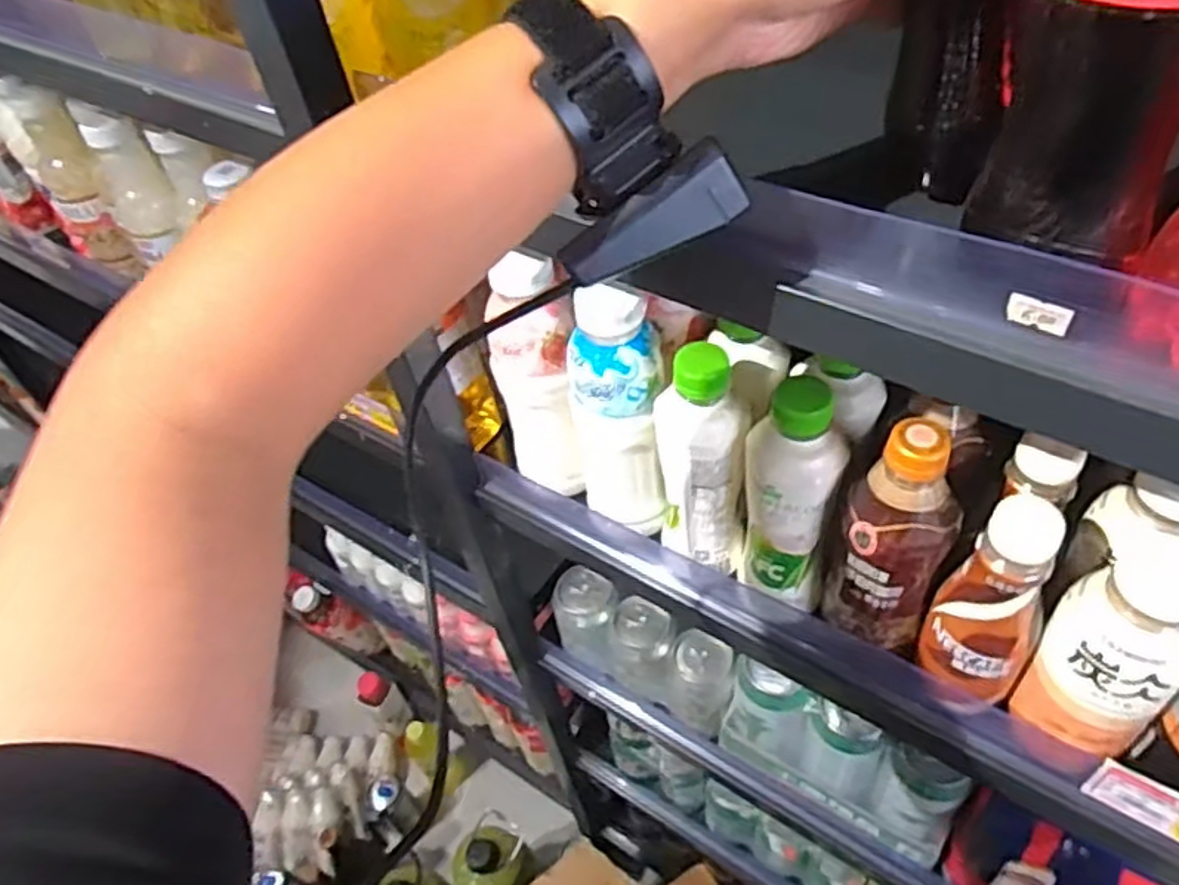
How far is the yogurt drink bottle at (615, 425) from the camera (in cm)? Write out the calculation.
Opposite edges: (615, 286), (615, 521)
Actual size: about 15.3 cm
Size in the image = 521 - 286 = 235 px
Focal length: about 840 px
Depth = focal length * actual size / size in the image = 840 * 15.3 / 235 = 54.7 cm
